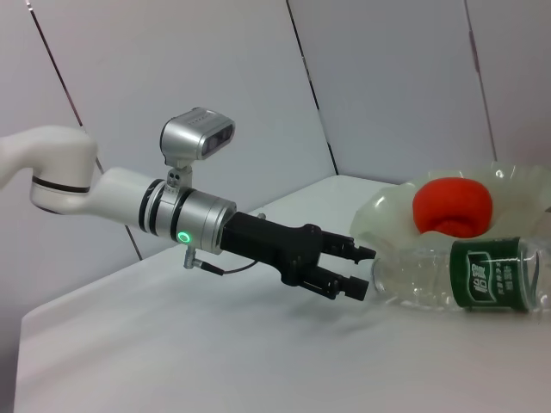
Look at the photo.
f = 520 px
**What distance separates the spot at pixel (x=494, y=360) from the camera? Tell me briefly.**
Roughly 397 mm.

**the spot at pixel (x=65, y=163) vs the spot at pixel (x=131, y=260), which is further away
Tell me briefly.**
Farther: the spot at pixel (x=131, y=260)

**I want to know how far the spot at pixel (x=154, y=226) is from the spot at pixel (x=160, y=110). Tell me briefly.**
Close to 427 mm.

**How far does the spot at pixel (x=158, y=33) lie from the point of view of this shot? Tell me briefly.**
Close to 856 mm.

